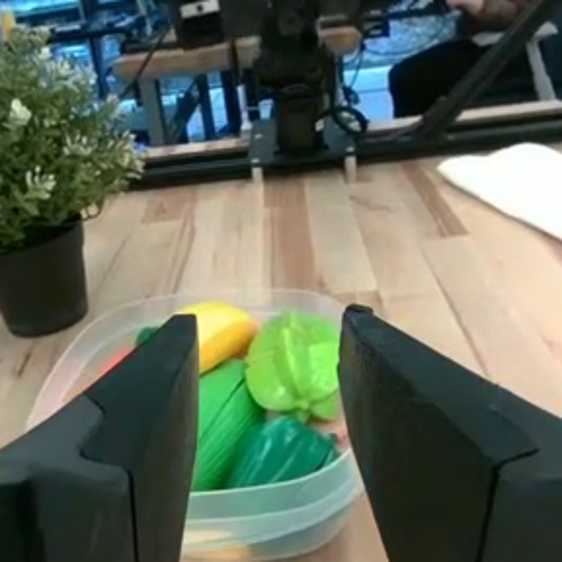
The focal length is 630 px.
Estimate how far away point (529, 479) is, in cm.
5.4
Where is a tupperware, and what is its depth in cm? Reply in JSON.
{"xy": [262, 523], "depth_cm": 24.2}
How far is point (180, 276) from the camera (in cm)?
54.1
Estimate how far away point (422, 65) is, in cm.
243.8
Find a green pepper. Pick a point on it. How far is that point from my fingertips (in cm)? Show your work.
Where the fingertips would meet: pixel (263, 339), depth: about 11.0 cm
Green pepper: pixel (287, 449), depth: about 26.8 cm
Ahead = object depth - fingertip depth = 26.8 - 11.0 = 15.8 cm
Right of the fingertips: about 2.5 cm
Down from the fingertips: about 7.5 cm
Total distance = sqrt(ahead^2 + right^2 + down^2) = sqrt(15.8^2 + 2.5^2 + 7.5^2) = 17.7 cm
